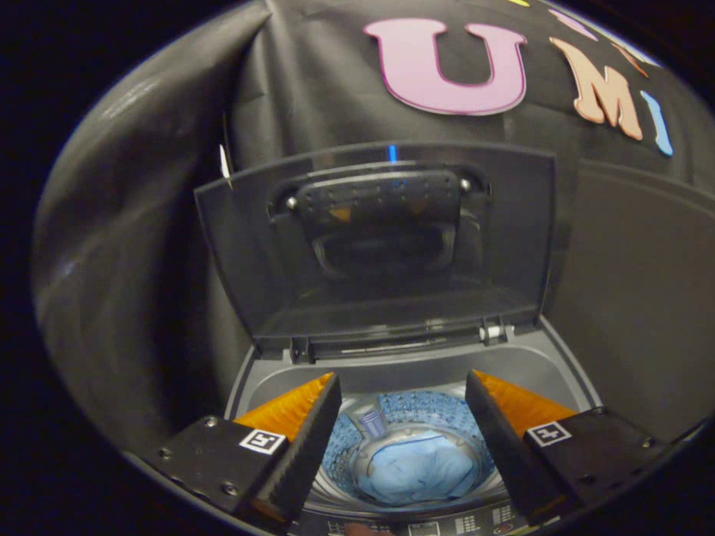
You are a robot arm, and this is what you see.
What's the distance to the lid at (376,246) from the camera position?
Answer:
Depth: 21.5cm.
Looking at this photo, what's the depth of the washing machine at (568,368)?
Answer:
Around 15.8cm.
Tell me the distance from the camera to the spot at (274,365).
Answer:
I'd say 24.4cm.
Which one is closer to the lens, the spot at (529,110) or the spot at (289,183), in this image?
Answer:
The spot at (289,183) sits closer.
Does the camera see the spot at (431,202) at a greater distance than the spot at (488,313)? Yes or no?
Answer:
no
